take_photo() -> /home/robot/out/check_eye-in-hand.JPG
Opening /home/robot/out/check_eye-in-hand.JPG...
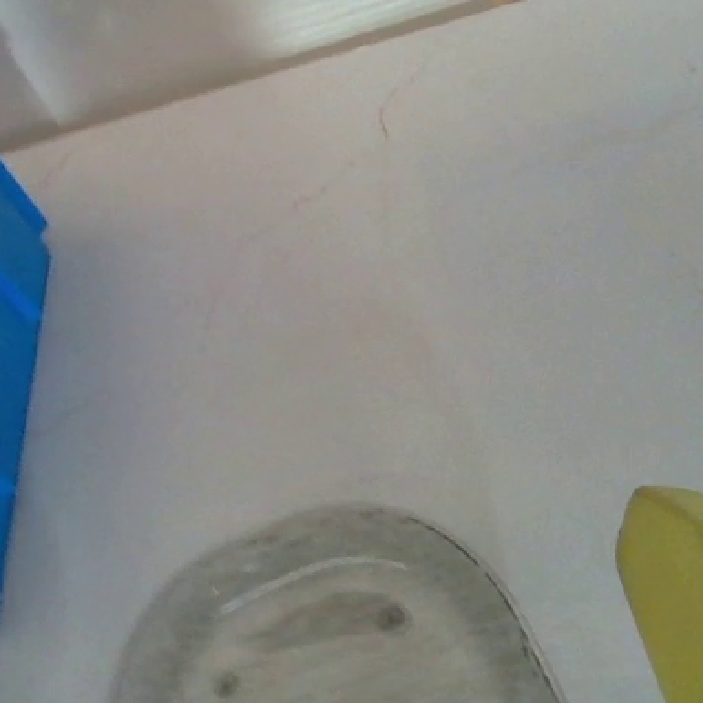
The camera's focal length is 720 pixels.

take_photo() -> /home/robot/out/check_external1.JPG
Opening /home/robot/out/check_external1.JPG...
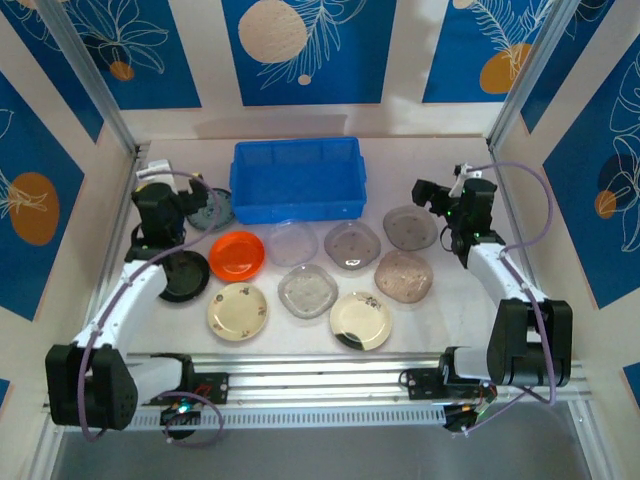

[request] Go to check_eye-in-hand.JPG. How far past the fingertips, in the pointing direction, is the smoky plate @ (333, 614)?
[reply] ~10.2 centimeters
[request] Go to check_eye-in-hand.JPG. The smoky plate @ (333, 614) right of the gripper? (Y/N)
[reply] Y
